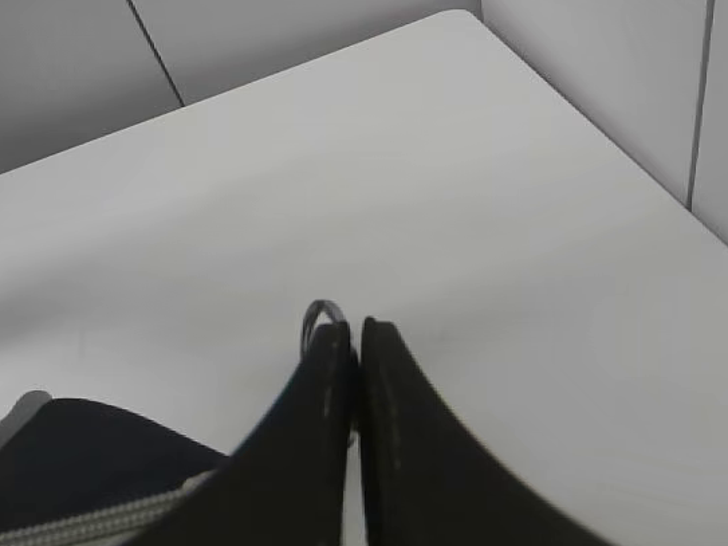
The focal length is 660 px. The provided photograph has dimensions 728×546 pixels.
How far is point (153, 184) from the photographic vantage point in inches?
25.32

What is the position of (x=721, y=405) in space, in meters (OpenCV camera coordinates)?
(0.184, 0.068, 0.348)

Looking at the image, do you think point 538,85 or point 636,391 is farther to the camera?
point 538,85

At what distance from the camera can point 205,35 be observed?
73.5 cm

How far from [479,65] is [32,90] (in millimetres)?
503

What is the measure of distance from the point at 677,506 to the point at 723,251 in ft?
0.57

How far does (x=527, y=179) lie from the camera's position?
511 mm

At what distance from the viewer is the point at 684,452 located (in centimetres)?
33.6

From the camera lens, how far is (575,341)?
0.40m

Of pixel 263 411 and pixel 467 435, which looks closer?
pixel 467 435

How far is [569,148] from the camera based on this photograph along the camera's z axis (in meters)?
0.53

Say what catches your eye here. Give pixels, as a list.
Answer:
- ring (317, 311)

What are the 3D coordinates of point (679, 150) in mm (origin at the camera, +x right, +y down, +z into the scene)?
(208, -81, 435)

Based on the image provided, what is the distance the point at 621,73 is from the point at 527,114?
110 millimetres

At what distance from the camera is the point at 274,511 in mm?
67

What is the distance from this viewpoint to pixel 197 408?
433 mm

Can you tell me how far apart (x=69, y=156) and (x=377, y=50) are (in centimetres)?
36.4

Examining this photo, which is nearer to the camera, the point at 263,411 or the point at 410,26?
the point at 263,411
